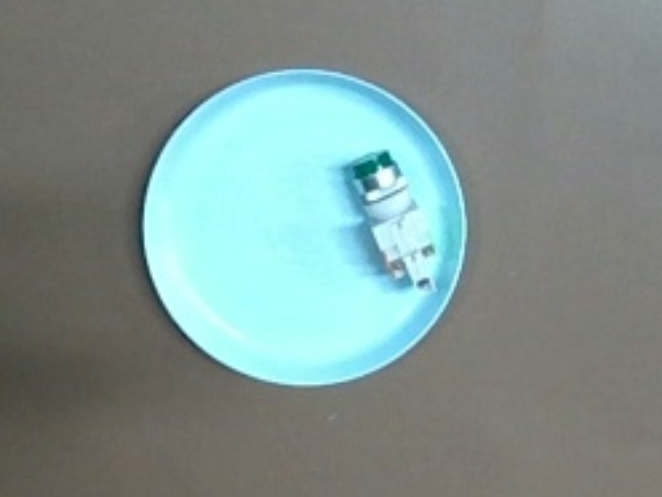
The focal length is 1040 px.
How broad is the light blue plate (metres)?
About 0.186 m.
